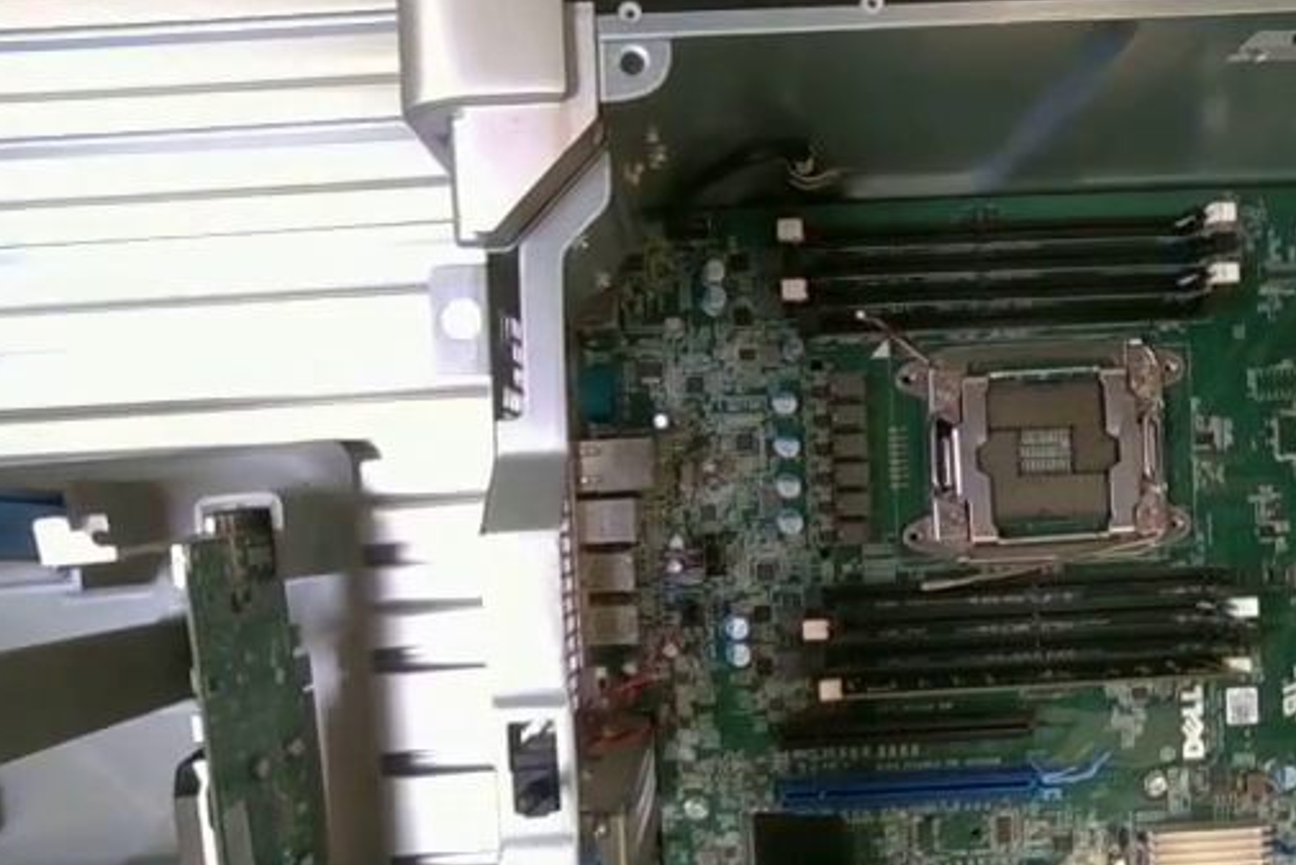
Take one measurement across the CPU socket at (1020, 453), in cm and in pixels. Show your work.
True size ≈ 8.2 cm
Opposite edges: (930, 456), (1163, 449)
Size in the image = √((1163 - 930)² + (456 - 449)²) = 233 px
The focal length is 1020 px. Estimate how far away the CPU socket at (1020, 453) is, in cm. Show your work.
Distance from the camera = focal length · true size / size in the image = 1020 · 8.2 / 233 = 35.9 cm
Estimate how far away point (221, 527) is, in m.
0.320
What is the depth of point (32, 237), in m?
0.377
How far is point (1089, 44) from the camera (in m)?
0.231
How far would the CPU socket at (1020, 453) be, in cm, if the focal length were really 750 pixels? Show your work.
Distance from the camera = focal length · true size / size in the image = 750 · 8.2 / 233 = 26.4 cm
